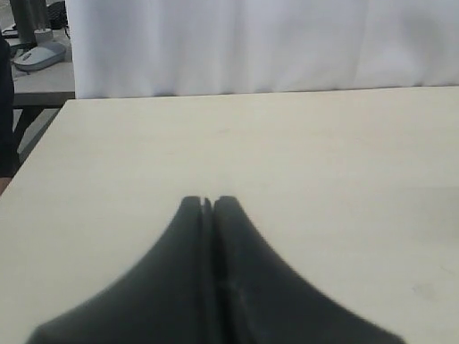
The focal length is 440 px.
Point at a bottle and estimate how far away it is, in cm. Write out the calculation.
Pixel: (28, 4)
Opposite edges: (12, 8), (45, 1)
Size in the image = sqrt((45 - 12)^2 + (8 - 1)^2) = 34 px
Real size: about 6.6 cm
Depth = focal length * real size / size in the image = 440 * 6.6 / 34 = 85.4 cm
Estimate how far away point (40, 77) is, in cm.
76.4
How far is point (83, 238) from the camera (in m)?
0.408
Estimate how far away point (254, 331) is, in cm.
5.6
